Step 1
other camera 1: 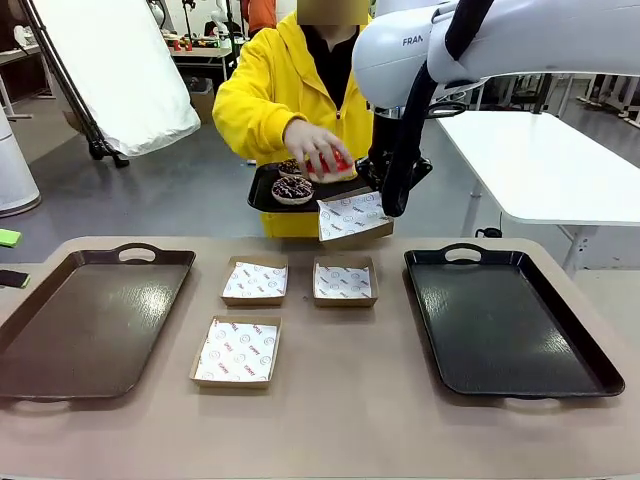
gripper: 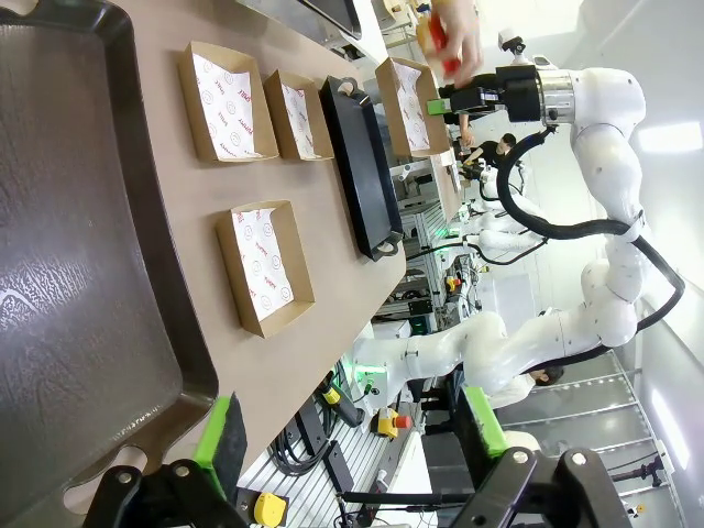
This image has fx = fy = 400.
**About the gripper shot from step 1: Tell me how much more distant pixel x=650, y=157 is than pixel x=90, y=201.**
How much farther pixel x=650, y=157 is than pixel x=90, y=201 from the camera: 251.3cm.

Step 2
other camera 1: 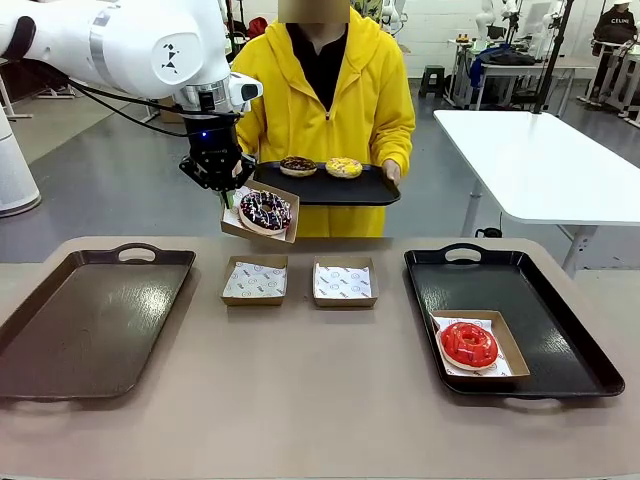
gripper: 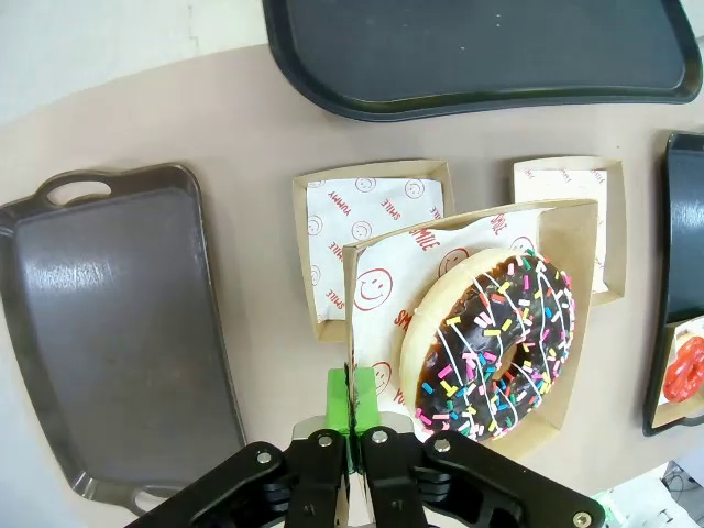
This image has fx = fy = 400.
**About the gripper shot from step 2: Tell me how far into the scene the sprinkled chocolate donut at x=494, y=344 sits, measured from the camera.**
Measured from the camera, the sprinkled chocolate donut at x=494, y=344 is 15.7cm away.

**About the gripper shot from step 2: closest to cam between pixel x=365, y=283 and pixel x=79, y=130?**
Comparing how far pixel x=365, y=283 and pixel x=79, y=130 are from the camera, the nearer is pixel x=365, y=283.

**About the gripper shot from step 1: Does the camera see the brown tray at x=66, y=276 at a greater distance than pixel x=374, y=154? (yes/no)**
No.

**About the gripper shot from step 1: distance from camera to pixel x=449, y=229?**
The camera's distance to pixel x=449, y=229 comes out to 288.1cm.

